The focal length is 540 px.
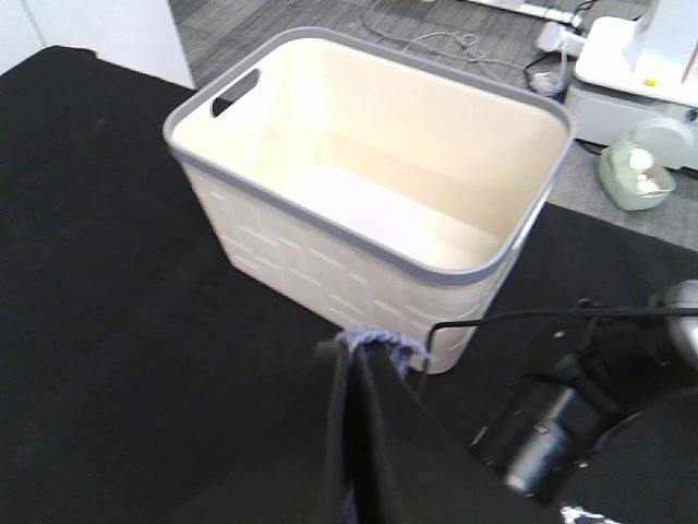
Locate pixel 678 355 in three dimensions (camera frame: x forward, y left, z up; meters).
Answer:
(0.295, -0.180, -0.064)

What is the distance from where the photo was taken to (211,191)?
1.801 ft

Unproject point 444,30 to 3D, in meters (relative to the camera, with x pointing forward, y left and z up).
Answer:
(2.333, -0.420, 0.896)

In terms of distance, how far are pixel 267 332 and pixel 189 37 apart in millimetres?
2091

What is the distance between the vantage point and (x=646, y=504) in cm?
48.6

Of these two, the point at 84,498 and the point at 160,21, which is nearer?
the point at 84,498

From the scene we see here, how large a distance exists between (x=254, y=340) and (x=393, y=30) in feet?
6.687

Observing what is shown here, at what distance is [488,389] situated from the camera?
0.561 meters

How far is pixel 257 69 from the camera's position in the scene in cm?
62.9

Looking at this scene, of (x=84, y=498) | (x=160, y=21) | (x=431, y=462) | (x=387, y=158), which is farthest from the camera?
(x=160, y=21)

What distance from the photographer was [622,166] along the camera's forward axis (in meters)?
1.670

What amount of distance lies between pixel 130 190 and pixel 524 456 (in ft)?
2.085

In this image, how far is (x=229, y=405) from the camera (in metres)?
0.563

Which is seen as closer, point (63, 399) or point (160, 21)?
point (63, 399)

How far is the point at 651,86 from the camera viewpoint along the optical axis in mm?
1523

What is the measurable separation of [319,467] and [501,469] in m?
0.303

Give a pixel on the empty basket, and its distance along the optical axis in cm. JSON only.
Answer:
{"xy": [360, 251], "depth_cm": 45.9}

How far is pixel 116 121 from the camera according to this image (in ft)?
2.851
